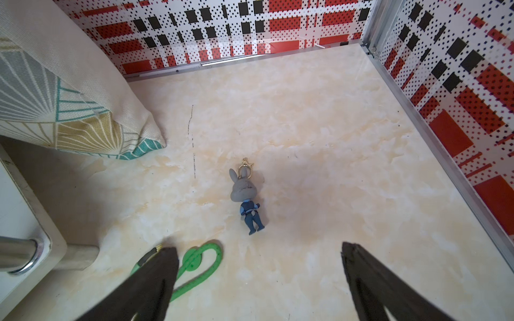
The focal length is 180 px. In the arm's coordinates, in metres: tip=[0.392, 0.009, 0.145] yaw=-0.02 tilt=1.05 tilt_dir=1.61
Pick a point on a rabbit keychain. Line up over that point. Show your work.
Rabbit keychain: pixel (243, 188)
Going straight down, the gripper lands at: (269, 274)
Offset right in the picture ≈ -0.030 m
Offset up in the picture ≈ 0.084 m
Picture right, in the arm's axes = (cos(yaw), sin(yaw)) = (cos(-0.02), sin(-0.02)) = (1.000, -0.020)
Picture up, in the arm's axes = (-sin(yaw), cos(yaw)) = (0.020, 1.000)
Move = offset right × picture right + offset up × picture up = -0.030 × (1.000, -0.020) + 0.084 × (0.020, 1.000) = (-0.028, 0.085) m
New position = tip + move = (0.392, 0.009) + (-0.028, 0.085) = (0.364, 0.094) m
Length of the move = √((-0.028)² + 0.085²) = 0.089 m
Already lined up (within 0.02 m)? 0.089 ≥ 0.02, so no
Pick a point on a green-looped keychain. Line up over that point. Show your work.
Green-looped keychain: pixel (191, 260)
Going straight down, the gripper lands at: (269, 274)
Offset right in the picture ≈ -0.093 m
Offset up in the picture ≈ 0.012 m
Picture right, in the arm's axes = (cos(yaw), sin(yaw)) = (cos(-0.02), sin(-0.02)) = (1.000, -0.020)
Picture up, in the arm's axes = (-sin(yaw), cos(yaw)) = (0.020, 1.000)
Move = offset right × picture right + offset up × picture up = -0.093 × (1.000, -0.020) + 0.012 × (0.020, 1.000) = (-0.093, 0.014) m
New position = tip + move = (0.392, 0.009) + (-0.093, 0.014) = (0.299, 0.023) m
Length of the move = √((-0.093)² + 0.014²) = 0.094 m
Already lined up (within 0.02 m)? 0.094 ≥ 0.02, so no
